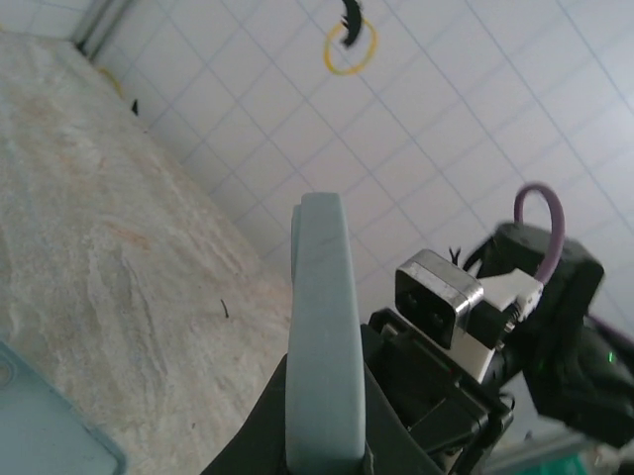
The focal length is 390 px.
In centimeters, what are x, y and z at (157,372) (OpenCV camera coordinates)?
(-14.9, 12.5, 36.2)

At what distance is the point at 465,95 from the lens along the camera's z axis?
53.6cm

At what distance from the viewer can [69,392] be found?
298 millimetres

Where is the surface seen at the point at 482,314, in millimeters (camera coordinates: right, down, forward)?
(83, 37, 192)

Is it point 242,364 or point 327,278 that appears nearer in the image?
point 327,278

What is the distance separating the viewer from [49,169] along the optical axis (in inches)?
15.91

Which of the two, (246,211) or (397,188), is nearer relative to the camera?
(397,188)

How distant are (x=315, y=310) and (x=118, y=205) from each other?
441 millimetres

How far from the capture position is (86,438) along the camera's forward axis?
0.286 m

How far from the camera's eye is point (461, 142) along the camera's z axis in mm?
560

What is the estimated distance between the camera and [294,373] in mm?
64

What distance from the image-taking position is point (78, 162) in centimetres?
44.0

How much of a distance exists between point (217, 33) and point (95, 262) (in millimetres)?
391

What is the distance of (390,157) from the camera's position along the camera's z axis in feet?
1.929

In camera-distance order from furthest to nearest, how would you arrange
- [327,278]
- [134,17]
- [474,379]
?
[134,17] → [474,379] → [327,278]

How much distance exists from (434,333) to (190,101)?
56.0 cm

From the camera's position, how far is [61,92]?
48.7 cm

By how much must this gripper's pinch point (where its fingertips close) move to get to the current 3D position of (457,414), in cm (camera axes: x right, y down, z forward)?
(7.2, 5.8, 10.6)

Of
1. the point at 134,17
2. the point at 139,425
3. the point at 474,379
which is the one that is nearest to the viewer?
the point at 474,379

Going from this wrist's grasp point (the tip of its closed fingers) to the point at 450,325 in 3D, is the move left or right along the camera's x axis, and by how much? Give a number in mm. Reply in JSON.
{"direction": "right", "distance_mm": 68}

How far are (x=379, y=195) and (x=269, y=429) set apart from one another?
22.50 inches

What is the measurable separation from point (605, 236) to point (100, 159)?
69.9 centimetres

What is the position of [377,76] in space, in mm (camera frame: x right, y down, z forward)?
(88, -232, 551)

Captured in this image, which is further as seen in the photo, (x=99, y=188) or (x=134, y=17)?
(x=134, y=17)

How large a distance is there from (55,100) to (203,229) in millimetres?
236

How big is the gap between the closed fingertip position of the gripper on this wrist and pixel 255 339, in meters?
0.413

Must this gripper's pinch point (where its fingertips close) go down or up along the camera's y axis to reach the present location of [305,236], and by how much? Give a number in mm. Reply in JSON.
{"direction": "up", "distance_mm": 34}
